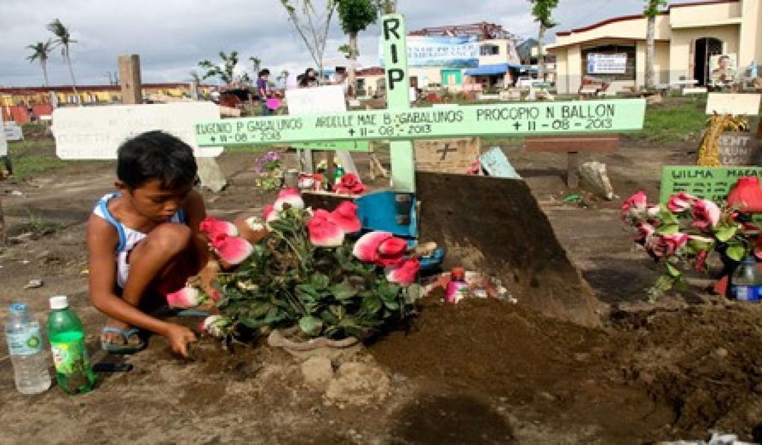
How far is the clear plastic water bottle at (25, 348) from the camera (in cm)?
268.9
